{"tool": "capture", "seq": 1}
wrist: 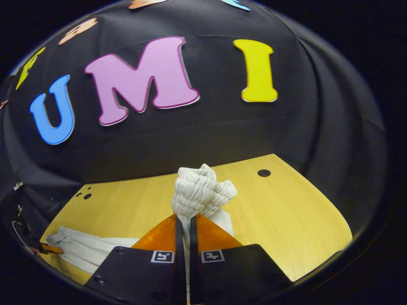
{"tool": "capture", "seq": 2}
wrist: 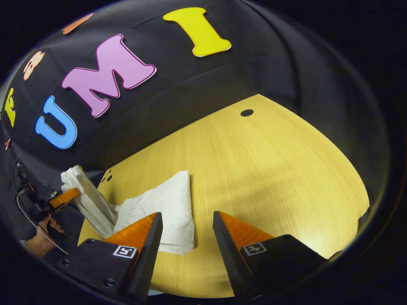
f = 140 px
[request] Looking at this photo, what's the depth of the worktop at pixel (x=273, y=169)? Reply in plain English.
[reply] Approximately 30.0 centimeters.
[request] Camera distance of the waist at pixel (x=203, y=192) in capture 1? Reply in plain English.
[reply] Somewhere near 12.5 centimeters.
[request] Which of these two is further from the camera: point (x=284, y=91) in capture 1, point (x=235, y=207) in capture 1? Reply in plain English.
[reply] Point (x=284, y=91) in capture 1.
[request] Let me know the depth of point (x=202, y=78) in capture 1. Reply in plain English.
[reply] 43.4 centimeters or so.
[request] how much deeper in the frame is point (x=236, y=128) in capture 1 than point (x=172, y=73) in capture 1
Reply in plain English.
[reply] It's 19.1 centimeters farther away.
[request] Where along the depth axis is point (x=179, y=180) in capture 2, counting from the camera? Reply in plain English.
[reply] Maybe 37.8 centimeters.
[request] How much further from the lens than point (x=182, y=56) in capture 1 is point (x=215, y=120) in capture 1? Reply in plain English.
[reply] By about 18.1 centimeters.
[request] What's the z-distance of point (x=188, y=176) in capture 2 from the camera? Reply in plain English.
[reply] That's 38.5 centimeters.
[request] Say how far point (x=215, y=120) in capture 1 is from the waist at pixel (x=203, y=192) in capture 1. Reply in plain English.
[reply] Best guess: 46.4 centimeters.
